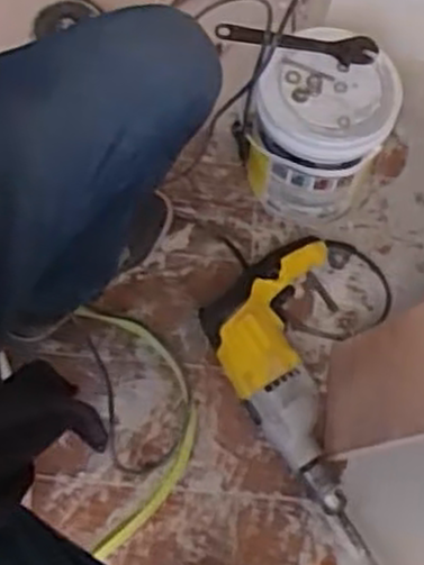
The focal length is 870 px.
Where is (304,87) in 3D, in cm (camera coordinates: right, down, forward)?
(10.8, -22.9, 100.5)

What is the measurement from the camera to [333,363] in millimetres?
1051

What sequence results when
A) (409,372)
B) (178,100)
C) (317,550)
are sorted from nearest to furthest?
(178,100) < (409,372) < (317,550)

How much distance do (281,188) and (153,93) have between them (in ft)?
1.472

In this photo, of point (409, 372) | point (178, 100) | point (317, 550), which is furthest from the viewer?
point (317, 550)

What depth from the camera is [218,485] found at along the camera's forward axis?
1042mm

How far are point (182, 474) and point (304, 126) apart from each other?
0.425 metres

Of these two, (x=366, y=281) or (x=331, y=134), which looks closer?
(x=331, y=134)

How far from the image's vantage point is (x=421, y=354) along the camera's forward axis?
0.910 m

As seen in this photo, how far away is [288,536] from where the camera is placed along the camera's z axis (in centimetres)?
102.2

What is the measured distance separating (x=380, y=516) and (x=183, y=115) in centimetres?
55.1

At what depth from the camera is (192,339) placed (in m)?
1.094

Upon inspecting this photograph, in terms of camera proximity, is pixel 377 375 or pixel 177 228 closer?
pixel 377 375

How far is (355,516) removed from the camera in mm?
1043

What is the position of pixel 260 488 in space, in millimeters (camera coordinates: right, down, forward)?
(56, 234, 1039)

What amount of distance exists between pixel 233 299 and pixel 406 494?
302 mm

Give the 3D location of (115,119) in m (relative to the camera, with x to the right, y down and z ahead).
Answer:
(-0.074, -0.124, 0.657)

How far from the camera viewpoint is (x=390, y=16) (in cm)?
111.2

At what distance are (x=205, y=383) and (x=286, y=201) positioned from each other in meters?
0.254

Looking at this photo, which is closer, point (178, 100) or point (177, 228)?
point (178, 100)

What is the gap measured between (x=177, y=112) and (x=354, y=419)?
1.392 feet

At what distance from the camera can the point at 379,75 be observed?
39.68 inches

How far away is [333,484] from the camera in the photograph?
1.000 meters
